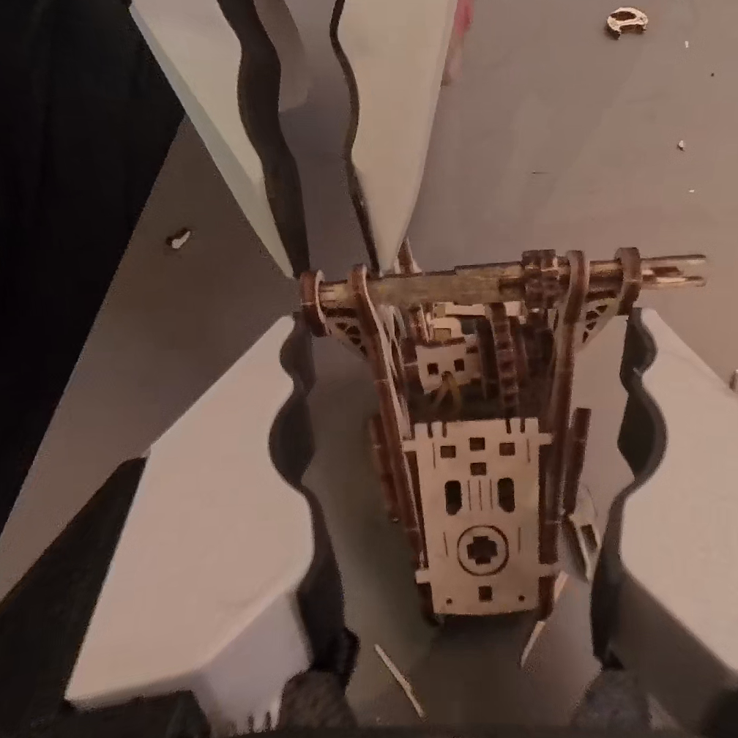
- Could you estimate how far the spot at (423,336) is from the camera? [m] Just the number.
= 0.152
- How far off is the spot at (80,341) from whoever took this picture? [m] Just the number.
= 0.240
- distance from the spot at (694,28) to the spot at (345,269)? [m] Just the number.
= 0.197
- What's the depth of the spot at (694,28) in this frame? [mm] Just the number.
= 247
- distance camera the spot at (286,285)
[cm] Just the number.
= 22.7
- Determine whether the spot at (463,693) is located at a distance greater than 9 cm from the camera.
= yes
